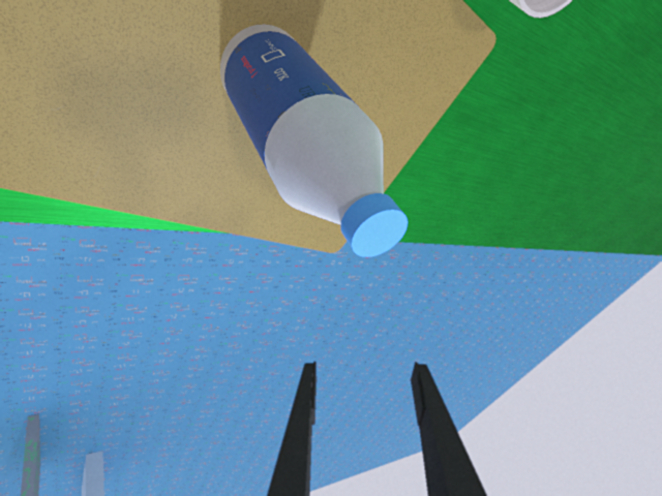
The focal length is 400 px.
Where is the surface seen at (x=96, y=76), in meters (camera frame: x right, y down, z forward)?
(-0.161, -0.118, 0.272)

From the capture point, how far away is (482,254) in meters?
2.20

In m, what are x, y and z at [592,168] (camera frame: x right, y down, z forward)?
(0.413, -0.125, 0.627)

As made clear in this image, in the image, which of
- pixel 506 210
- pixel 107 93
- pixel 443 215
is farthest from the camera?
pixel 506 210

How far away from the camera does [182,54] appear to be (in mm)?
283

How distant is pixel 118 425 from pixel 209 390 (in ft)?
1.45

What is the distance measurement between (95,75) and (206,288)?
1.30 m

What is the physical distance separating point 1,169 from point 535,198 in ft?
2.14

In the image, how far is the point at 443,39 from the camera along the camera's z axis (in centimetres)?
35.9

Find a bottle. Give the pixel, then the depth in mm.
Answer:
(311, 137), 201 mm

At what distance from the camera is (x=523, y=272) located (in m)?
2.59

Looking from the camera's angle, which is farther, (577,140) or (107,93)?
(577,140)

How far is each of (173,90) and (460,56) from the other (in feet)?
0.87

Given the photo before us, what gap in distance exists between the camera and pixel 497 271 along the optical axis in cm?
242.0

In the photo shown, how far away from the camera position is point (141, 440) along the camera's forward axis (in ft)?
6.93

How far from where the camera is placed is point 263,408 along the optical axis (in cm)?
244.5

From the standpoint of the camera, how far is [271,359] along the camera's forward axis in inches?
81.29

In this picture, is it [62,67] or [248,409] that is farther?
[248,409]
